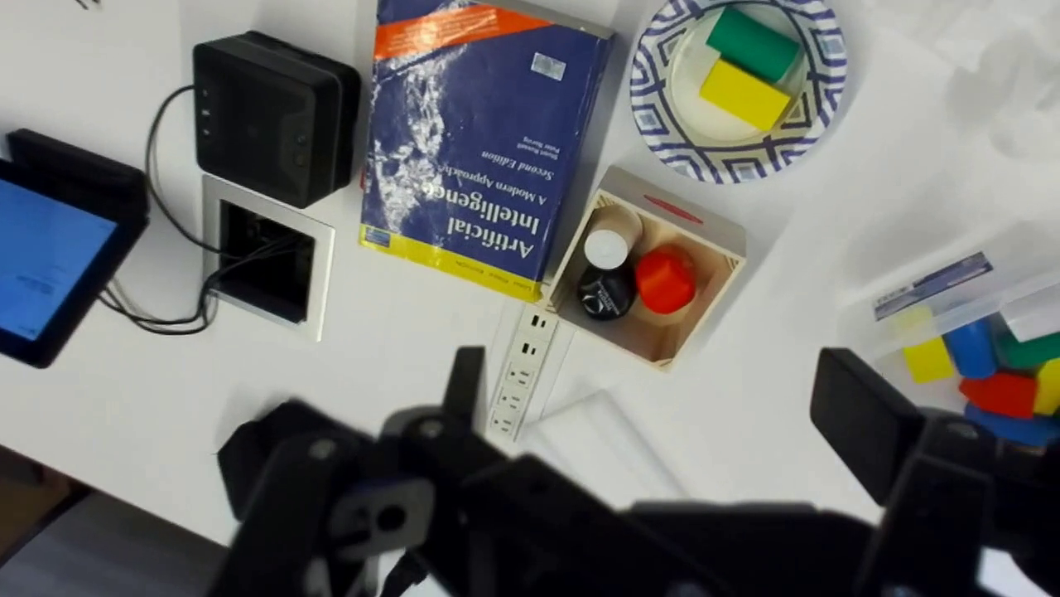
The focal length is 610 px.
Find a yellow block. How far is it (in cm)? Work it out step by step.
Pixel: (744, 94)
Edge pixels: (707, 75), (779, 117)
Apparent span = sqrt((779 - 707)^2 + (117 - 75)^2) = 83 px
Real span ≈ 6.2 cm
Distance = focal length * real span / apparent span = 610 * 6.2 / 83 = 45.6 cm
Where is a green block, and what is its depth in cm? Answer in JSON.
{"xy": [754, 44], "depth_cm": 44.1}
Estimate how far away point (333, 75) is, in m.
0.525
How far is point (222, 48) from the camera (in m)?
0.506
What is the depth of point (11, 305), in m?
0.609
